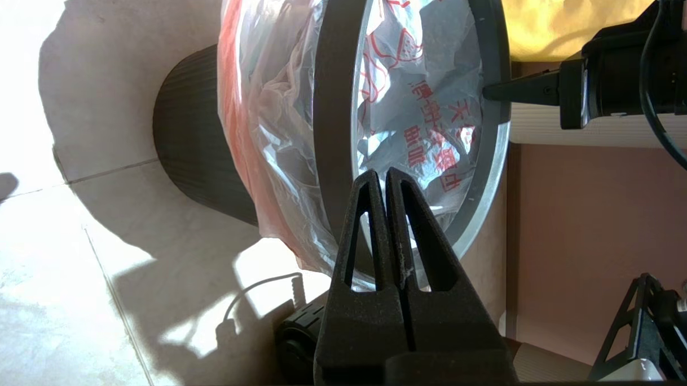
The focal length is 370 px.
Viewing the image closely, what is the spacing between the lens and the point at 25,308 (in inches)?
12.94

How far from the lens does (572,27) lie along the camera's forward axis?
690 millimetres

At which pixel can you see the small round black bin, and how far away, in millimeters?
[197, 137], 330 millimeters

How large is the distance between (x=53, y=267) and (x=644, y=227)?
3.932ft

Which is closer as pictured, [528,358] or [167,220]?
[167,220]

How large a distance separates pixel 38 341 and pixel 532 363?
4.307ft

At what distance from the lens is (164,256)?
0.410 m

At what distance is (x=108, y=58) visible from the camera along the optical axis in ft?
1.157

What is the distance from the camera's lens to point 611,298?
40.75 inches

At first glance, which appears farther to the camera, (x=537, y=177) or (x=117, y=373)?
(x=537, y=177)

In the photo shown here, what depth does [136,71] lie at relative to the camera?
37.1cm

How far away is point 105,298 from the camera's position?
0.373 metres

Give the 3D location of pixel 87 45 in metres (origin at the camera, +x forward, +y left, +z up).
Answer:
(0.339, 0.236, 0.136)

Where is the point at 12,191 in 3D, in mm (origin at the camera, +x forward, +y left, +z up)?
(314, 283, 1)

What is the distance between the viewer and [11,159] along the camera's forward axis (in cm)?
31.1

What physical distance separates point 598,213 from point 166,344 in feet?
3.515

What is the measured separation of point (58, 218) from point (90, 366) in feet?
0.511

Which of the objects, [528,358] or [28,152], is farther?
[528,358]
